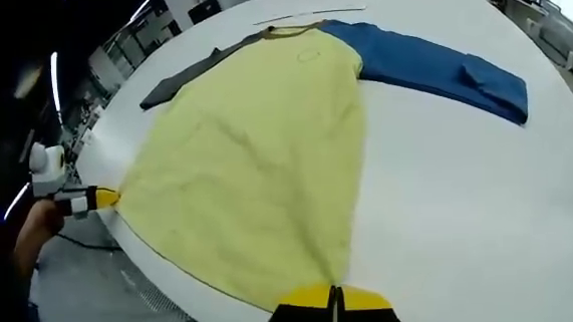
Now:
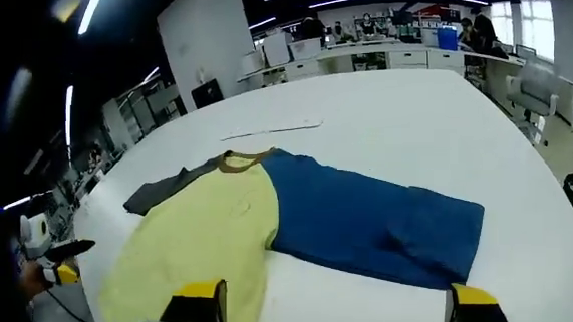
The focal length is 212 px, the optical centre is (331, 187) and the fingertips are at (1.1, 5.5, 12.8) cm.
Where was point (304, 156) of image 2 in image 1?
[365, 24]
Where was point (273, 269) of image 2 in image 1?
[367, 91]
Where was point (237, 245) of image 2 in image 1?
[317, 78]
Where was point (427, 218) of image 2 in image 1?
[490, 73]
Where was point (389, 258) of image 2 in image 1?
[469, 90]
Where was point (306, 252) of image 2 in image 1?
[399, 78]
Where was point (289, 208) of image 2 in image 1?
[367, 51]
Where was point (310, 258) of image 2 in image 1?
[403, 84]
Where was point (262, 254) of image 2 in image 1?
[352, 80]
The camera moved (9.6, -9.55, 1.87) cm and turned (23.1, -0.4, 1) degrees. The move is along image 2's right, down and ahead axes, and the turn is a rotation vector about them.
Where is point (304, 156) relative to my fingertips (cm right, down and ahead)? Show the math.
Match in image 1: (365, 24)
Lens distortion: too large to triangulate
Depth by eye ≈ 34.0 cm
Right of the camera = (x − centre x) × depth / focal length = (304 − 331) × 34.0 / 212 = -4.3 cm
Down from the camera = (y − centre y) × depth / focal length = (156 − 187) × 34.0 / 212 = -5.0 cm
Offset = (right, down, depth) − fingertips = (-4.3, -5.0, 34.0) − (1.1, 5.5, 12.8) = (-5.4, -10.5, 21.2) cm
Is that point where the fingertips would close? no
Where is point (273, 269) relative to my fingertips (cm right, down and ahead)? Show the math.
Match in image 1: (367, 91)
Lens distortion: too large to triangulate
Depth by eye ≈ 19.9 cm
Right of the camera ≈ -5.9 cm
Down from the camera ≈ 8.3 cm
Offset = (right, down, depth) − fingertips = (-5.9, 8.3, 19.9) − (1.1, 5.5, 12.8) = (-7.0, 2.8, 7.1) cm
Is that point where the fingertips would close? no
